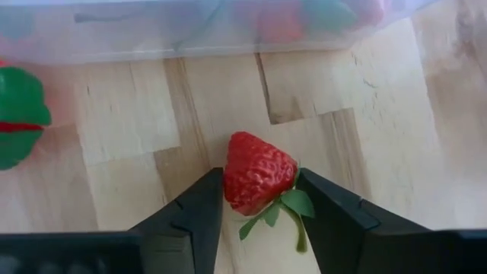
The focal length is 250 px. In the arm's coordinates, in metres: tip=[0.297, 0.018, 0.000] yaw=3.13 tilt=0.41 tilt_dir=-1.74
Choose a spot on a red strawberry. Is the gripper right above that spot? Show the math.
Red strawberry: pixel (259, 180)
Spot straight below the gripper: (266, 178)
Offset right in the image ≈ -0.005 m
Offset up in the image ≈ 0.000 m
Image right, in the arm's axes = (cos(yaw), sin(yaw)) = (cos(3.13), sin(3.13)) = (-1.000, 0.012)
Image up, in the arm's axes = (-sin(yaw), cos(yaw)) = (-0.012, -1.000)
Move = offset right × image right + offset up × image up = -0.005 × (-1.000, 0.012) + 0.000 × (-0.012, -1.000) = (0.005, 0.000) m
Goal = tip + move = (0.297, 0.018) + (0.005, 0.000) = (0.302, 0.018) m
Distance to move = √(0.005² + 0.000²) = 0.005 m
Lined up (within 0.02 m)? 0.005 < 0.02, so yes
